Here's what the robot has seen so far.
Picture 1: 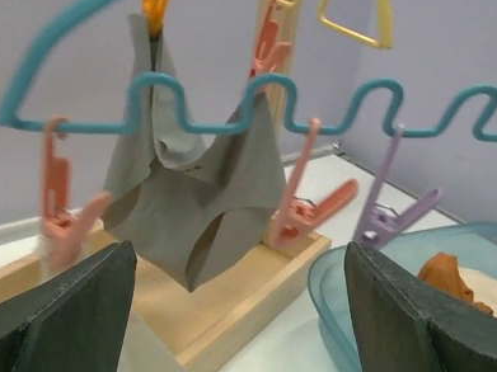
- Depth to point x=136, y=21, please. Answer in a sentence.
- Seen from the camera, point x=136, y=21 lies at a depth of 430 millimetres.
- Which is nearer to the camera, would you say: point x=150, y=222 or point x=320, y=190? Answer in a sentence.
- Of point x=320, y=190 and point x=150, y=222, the one nearer the lens is point x=150, y=222.
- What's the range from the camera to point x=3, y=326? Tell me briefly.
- Measured from the camera, point x=3, y=326 is 84 millimetres away.
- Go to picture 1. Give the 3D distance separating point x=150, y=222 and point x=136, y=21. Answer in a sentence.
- The actual distance between point x=150, y=222 and point x=136, y=21 is close to 202 millimetres.
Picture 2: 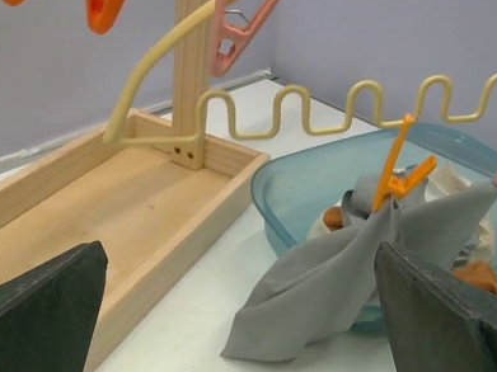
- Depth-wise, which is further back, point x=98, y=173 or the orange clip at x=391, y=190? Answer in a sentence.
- Checking point x=98, y=173 against the orange clip at x=391, y=190, the farther from the camera turns out to be point x=98, y=173.
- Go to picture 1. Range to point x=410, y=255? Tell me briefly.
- The range from the camera to point x=410, y=255 is 605 millimetres.
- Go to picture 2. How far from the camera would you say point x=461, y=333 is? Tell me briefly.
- The camera sees point x=461, y=333 at a depth of 86 millimetres.
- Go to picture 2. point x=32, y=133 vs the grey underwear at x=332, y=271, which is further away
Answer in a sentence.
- Comparing how far point x=32, y=133 and the grey underwear at x=332, y=271 are from the camera, the farther is point x=32, y=133.
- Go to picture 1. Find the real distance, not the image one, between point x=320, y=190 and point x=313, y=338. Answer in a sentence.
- In the real scene, point x=320, y=190 and point x=313, y=338 are separated by 363 millimetres, point to point.
